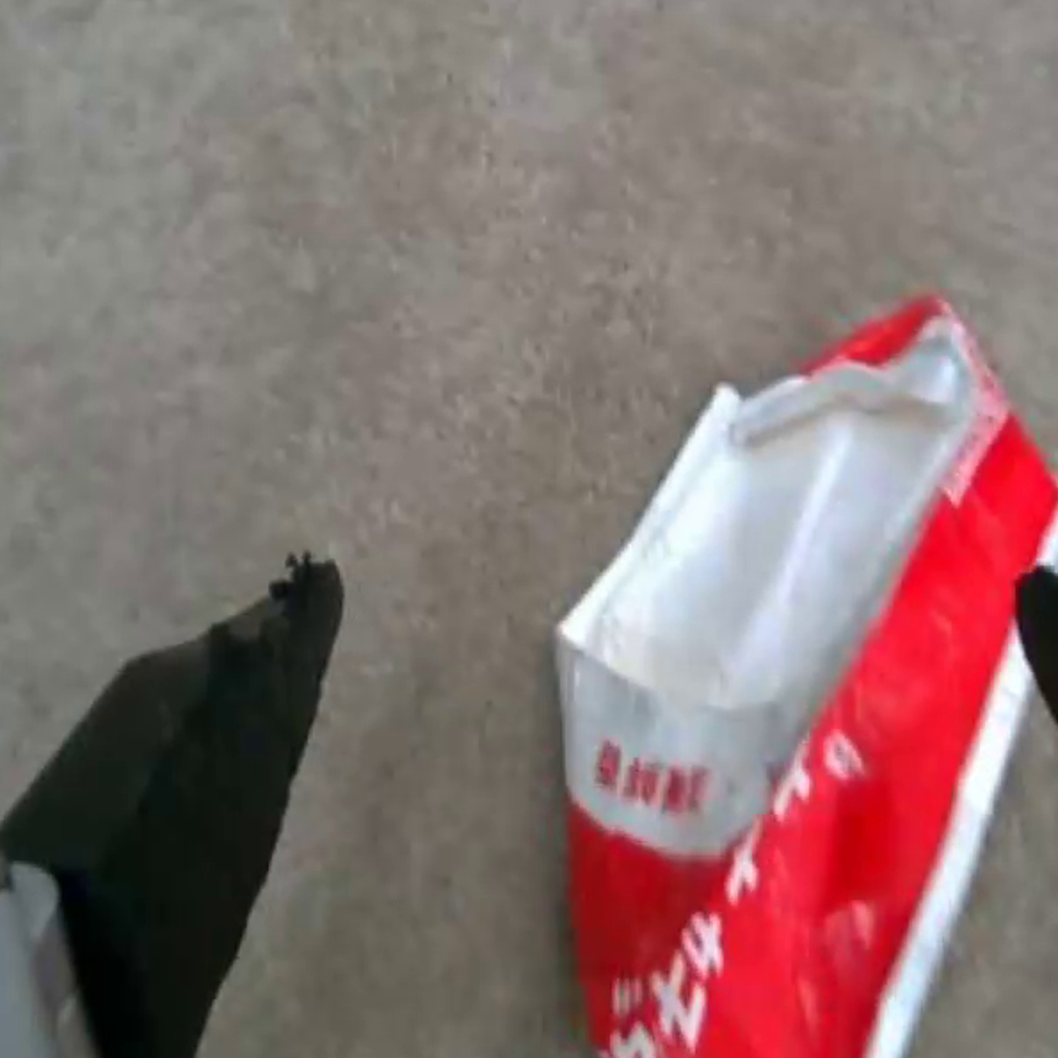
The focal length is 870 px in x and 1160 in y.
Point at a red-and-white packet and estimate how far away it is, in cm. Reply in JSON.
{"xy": [804, 724], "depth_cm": 18.0}
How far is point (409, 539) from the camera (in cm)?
19.2
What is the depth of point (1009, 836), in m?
0.21
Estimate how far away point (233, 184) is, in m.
0.20
